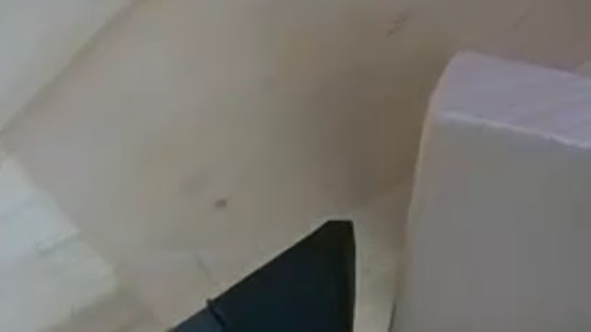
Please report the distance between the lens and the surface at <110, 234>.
14 cm.
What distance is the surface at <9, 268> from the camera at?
15 cm.
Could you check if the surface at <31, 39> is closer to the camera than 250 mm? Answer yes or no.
Yes.
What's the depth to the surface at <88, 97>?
13 cm.
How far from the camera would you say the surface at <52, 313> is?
15 cm.
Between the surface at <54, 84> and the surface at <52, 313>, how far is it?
5 cm.
